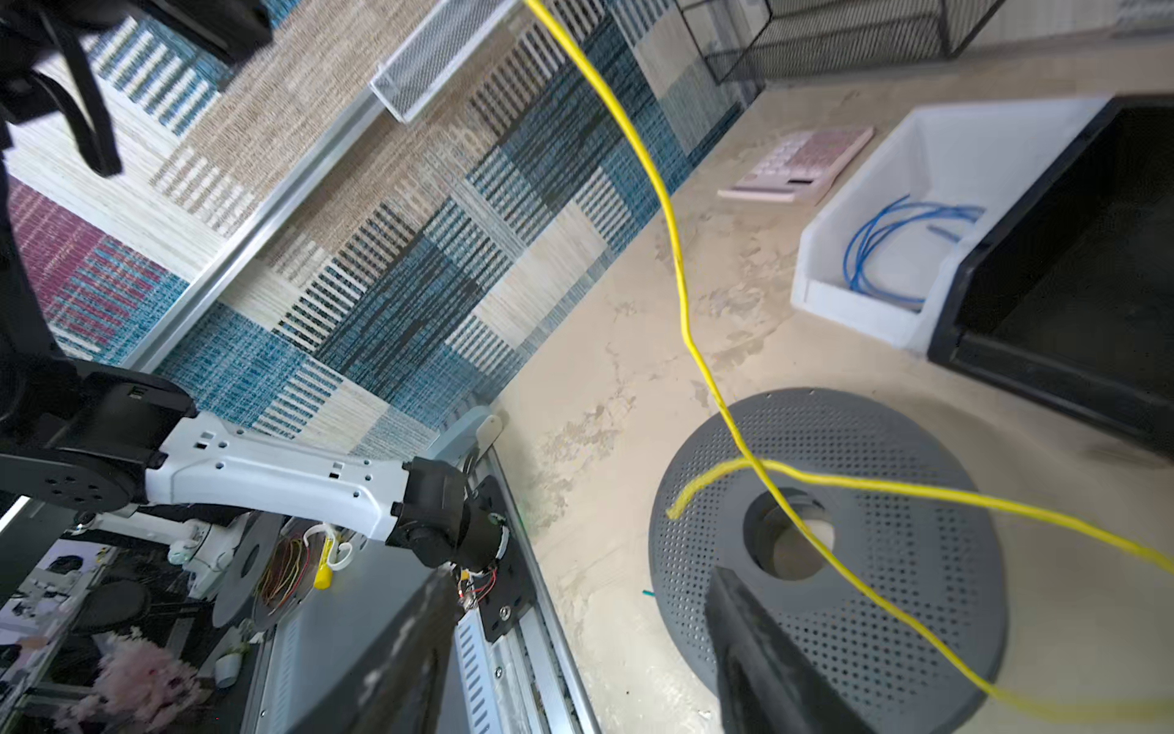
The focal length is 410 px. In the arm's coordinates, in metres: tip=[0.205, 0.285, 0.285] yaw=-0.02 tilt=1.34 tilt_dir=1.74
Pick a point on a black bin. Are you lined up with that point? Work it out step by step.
Black bin: at (1058, 317)
Spot straight below the gripper: (852, 733)
Offset right in the picture ≈ 0.222 m
Offset up in the picture ≈ 0.191 m
Picture right, in the arm's axes = (cos(yaw), sin(yaw)) = (cos(-0.02), sin(-0.02)) = (1.000, -0.020)
Picture up, in the arm's axes = (-sin(yaw), cos(yaw)) = (0.020, 1.000)
Move = offset right × picture right + offset up × picture up = 0.222 × (1.000, -0.020) + 0.191 × (0.020, 1.000) = (0.226, 0.187) m
Goal = tip + move = (0.205, 0.285) + (0.226, 0.187) = (0.431, 0.472) m
Distance to move = √(0.226² + 0.187²) = 0.293 m
Lined up (within 0.02 m)? 0.293 ≥ 0.02, so no
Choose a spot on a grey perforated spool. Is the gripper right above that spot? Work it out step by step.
Grey perforated spool: at (919, 546)
Spot straight below the gripper: (852, 733)
Offset right in the picture ≈ 0.076 m
Offset up in the picture ≈ 0.061 m
Picture right, in the arm's axes = (cos(yaw), sin(yaw)) = (cos(-0.02), sin(-0.02)) = (1.000, -0.020)
Picture up, in the arm's axes = (-sin(yaw), cos(yaw)) = (0.020, 1.000)
Move = offset right × picture right + offset up × picture up = 0.076 × (1.000, -0.020) + 0.061 × (0.020, 1.000) = (0.077, 0.059) m
Goal = tip + move = (0.205, 0.285) + (0.077, 0.059) = (0.282, 0.344) m
Distance to move = √(0.077² + 0.059²) = 0.097 m
Lined up (within 0.02 m)? 0.097 ≥ 0.02, so no
